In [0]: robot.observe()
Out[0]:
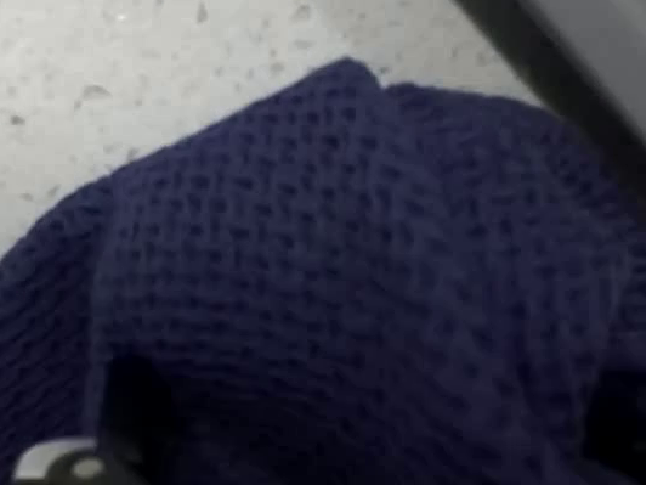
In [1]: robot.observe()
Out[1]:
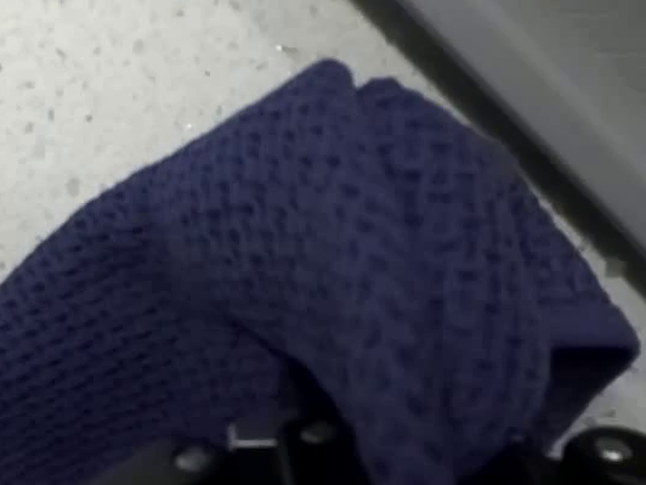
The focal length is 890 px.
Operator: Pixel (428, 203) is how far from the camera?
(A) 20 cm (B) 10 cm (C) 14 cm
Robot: (C) 14 cm
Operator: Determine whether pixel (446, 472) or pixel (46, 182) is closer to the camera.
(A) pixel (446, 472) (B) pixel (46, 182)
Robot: (A) pixel (446, 472)
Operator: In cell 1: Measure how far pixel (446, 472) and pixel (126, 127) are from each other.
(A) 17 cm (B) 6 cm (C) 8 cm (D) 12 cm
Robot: (D) 12 cm
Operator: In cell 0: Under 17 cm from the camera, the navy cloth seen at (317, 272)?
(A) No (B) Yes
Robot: (B) Yes
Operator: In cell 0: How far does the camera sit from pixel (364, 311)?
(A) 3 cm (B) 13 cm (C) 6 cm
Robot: (B) 13 cm
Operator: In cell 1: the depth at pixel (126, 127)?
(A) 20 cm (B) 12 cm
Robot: (A) 20 cm
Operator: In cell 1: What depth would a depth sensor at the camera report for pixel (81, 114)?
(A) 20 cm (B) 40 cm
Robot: (A) 20 cm
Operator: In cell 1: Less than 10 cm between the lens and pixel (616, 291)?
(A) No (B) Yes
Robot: (A) No
